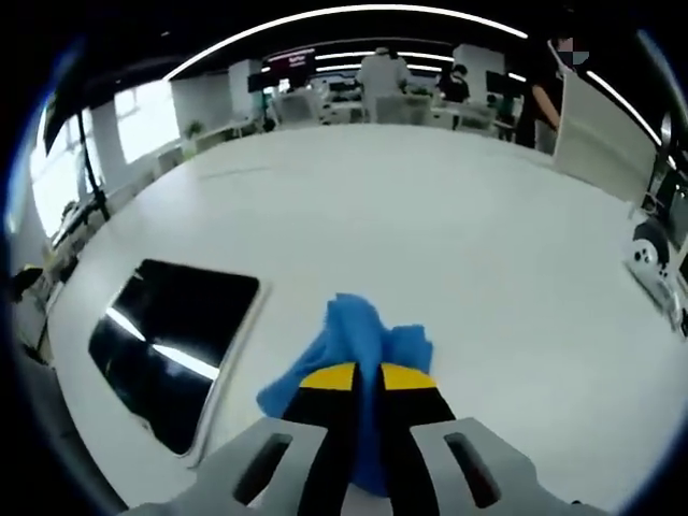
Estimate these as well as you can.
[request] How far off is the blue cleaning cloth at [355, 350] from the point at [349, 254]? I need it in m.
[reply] 0.108 metres
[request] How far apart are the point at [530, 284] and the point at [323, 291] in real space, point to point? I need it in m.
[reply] 0.188 metres
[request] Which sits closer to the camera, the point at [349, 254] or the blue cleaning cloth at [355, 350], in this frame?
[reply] The blue cleaning cloth at [355, 350]
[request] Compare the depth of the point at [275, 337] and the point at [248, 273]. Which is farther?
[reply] The point at [248, 273]
